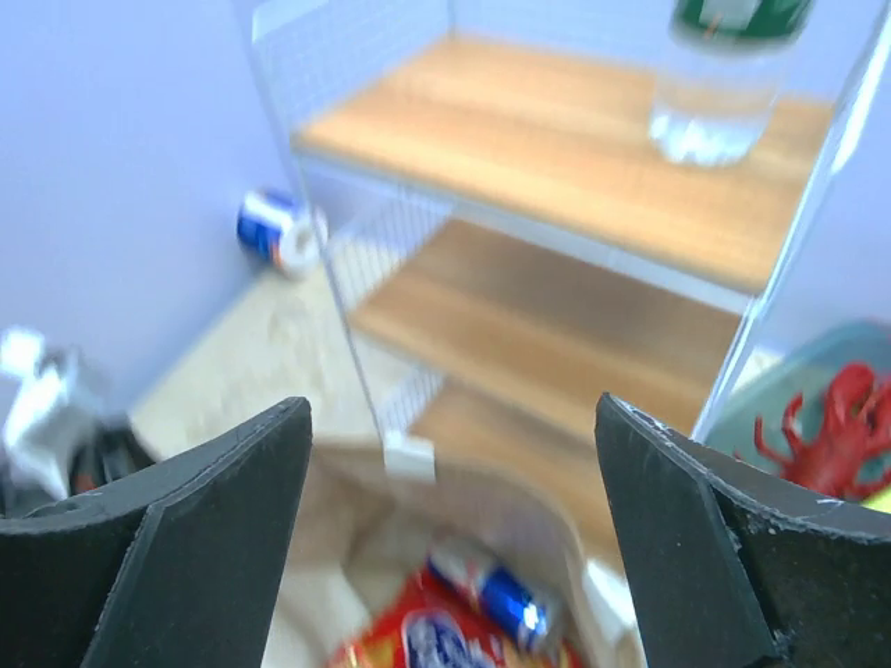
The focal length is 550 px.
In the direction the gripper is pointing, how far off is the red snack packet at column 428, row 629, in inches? The red snack packet at column 428, row 629 is 0.8 inches ahead.
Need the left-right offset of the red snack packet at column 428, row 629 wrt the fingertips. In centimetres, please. Roughly 2.2 centimetres to the left for the red snack packet at column 428, row 629.
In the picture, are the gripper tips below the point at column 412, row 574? No.
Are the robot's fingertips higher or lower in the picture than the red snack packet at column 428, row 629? In the picture, the robot's fingertips appear higher than the red snack packet at column 428, row 629.
